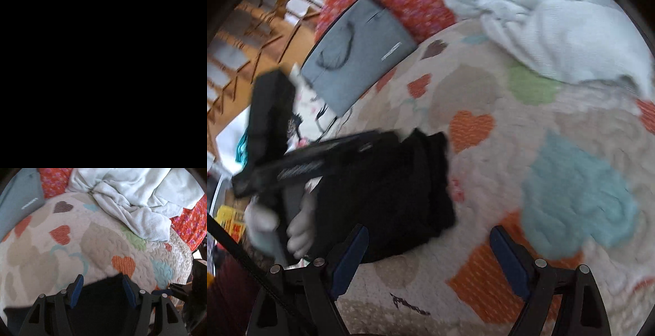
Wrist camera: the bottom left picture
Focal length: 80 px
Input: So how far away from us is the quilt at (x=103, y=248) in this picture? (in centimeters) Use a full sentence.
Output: From the viewpoint of this photo, the quilt at (x=103, y=248) is 18.3 centimeters away.
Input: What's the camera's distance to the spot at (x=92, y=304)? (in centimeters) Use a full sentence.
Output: Looking through the camera, the spot at (x=92, y=304) is about 12.2 centimeters away.
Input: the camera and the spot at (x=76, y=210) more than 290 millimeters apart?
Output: no
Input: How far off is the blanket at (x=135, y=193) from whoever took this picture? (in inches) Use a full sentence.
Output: The blanket at (x=135, y=193) has a depth from the camera of 7.7 inches.
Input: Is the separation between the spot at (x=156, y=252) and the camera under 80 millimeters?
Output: no
